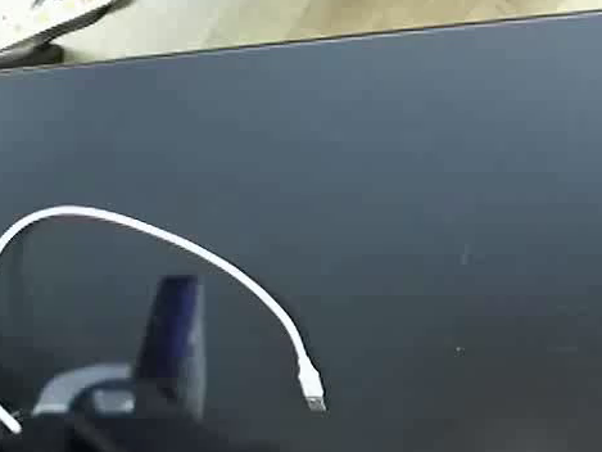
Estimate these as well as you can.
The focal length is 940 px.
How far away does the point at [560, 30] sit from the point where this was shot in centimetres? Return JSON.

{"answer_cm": 57.6}

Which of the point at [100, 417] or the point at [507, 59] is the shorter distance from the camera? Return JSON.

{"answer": "point at [100, 417]"}

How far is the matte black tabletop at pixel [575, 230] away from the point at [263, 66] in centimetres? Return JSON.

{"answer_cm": 22.6}

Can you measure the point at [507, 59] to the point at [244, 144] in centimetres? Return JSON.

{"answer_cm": 17.5}

